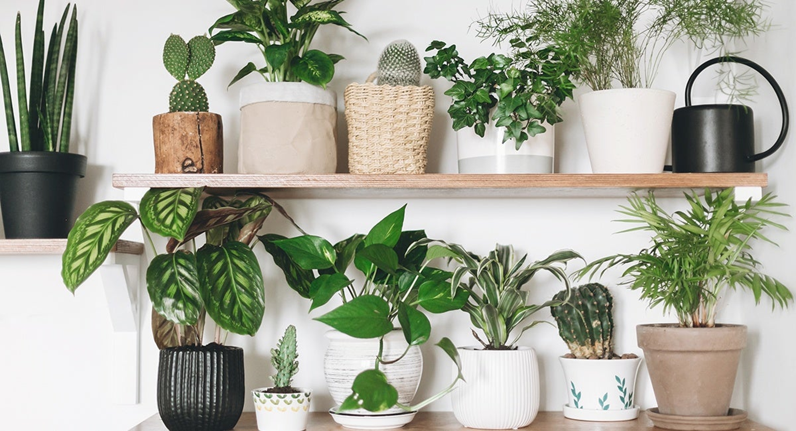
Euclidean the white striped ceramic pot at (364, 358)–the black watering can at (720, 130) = 0.6 m
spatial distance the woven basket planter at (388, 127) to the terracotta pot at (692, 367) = 0.5 m
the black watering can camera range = 1.5 m
